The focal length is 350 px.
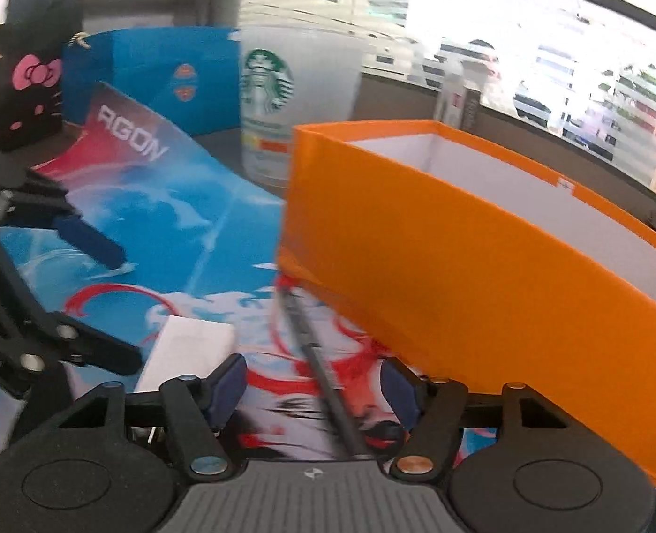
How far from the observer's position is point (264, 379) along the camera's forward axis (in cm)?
17.3

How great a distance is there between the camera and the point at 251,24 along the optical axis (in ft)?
2.295

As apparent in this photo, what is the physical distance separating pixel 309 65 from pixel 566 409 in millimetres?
339

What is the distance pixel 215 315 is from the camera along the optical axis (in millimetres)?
204

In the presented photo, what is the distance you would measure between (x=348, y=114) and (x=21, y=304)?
14.12 inches

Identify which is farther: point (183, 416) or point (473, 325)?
point (473, 325)

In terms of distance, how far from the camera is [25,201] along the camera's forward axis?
140 mm

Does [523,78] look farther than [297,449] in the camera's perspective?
Yes

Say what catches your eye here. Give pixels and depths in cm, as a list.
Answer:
- charger (188, 349): 13.8 cm
- blue bag (155, 72): 41.7 cm
- pen (320, 363): 18.7 cm

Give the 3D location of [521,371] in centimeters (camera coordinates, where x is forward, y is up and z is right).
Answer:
(13.6, -4.6, 8.8)

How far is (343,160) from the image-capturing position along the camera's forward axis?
0.567 feet

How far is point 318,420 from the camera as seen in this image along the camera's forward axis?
0.516 feet

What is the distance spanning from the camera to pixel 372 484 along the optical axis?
0.166ft

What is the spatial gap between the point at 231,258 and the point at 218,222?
5.8 centimetres

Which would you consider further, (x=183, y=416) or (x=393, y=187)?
(x=393, y=187)

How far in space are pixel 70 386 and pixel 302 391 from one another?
0.125 metres

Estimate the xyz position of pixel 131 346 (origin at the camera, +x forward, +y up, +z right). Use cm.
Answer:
(14.7, -3.8, -9.4)

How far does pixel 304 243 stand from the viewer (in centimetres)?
21.4
